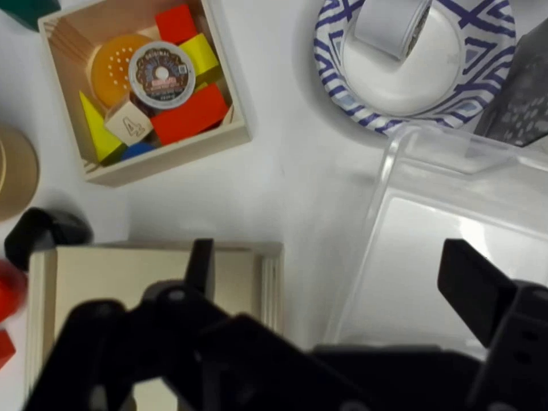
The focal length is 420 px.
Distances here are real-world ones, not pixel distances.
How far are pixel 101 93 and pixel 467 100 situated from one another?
29.9cm

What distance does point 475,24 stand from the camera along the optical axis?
348 mm

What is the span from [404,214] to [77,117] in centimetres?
27.9

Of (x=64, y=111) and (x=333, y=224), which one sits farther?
(x=333, y=224)

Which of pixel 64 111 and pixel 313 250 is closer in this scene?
pixel 64 111

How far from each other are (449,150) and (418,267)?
0.13 m

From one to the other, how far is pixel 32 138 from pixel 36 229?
10.0cm

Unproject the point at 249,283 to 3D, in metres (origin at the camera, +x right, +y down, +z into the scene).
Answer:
(-0.014, 0.044, 0.233)

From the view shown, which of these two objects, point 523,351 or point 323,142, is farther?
point 323,142

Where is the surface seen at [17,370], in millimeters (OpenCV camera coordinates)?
(-234, 150, 368)

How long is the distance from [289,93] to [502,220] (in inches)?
8.15

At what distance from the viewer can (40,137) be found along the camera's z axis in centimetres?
37.4

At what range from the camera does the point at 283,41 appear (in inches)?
14.64

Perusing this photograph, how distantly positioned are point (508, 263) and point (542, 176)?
0.392 feet

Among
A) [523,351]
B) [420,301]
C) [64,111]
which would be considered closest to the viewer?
[523,351]

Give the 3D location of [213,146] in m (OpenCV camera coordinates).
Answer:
(-0.051, -0.048, 0.344)

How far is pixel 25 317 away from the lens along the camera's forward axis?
0.37 meters

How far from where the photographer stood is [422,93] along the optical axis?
0.36 m

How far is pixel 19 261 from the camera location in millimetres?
324

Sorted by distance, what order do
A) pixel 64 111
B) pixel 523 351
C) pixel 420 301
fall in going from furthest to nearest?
1. pixel 420 301
2. pixel 64 111
3. pixel 523 351

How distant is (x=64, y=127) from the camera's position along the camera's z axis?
1.228 ft

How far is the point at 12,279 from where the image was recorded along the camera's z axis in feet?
1.14

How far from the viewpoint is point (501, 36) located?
33.1 centimetres
